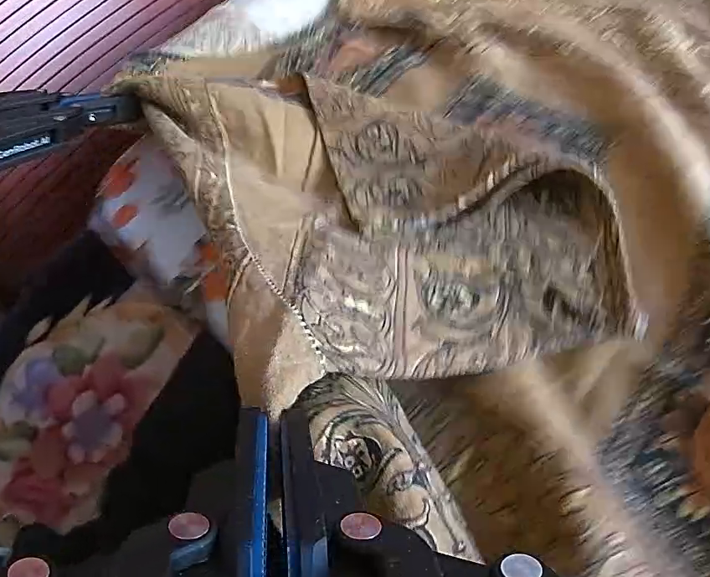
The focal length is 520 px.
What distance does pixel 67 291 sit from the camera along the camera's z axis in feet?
2.04

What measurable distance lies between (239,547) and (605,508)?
4.51 inches

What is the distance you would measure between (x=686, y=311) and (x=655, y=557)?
0.09m

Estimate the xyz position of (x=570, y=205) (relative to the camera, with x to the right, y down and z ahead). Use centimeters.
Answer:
(8.5, -3.2, 18.8)

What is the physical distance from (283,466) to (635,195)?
0.19 meters

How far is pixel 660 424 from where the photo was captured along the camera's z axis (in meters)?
0.15

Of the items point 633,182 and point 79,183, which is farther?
point 79,183

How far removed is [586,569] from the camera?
12.4cm

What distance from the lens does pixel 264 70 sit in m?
0.33

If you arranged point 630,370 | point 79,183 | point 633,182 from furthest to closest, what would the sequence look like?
point 79,183 > point 633,182 > point 630,370

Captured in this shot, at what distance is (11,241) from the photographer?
71.7 centimetres

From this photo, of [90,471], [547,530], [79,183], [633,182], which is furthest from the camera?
[79,183]

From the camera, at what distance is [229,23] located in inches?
12.99

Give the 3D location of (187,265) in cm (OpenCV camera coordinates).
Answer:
(-8.4, -1.2, 25.0)

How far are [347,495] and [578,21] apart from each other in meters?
0.33

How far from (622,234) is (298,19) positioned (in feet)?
0.93

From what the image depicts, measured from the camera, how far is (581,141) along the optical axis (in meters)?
0.23

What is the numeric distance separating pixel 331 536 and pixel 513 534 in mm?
90

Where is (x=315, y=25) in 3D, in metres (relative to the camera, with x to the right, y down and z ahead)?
(-0.024, -0.198, 0.354)

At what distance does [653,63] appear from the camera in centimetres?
24.7

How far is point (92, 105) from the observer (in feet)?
0.85

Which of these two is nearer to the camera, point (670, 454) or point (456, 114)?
point (670, 454)

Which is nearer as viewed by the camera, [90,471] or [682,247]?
[682,247]
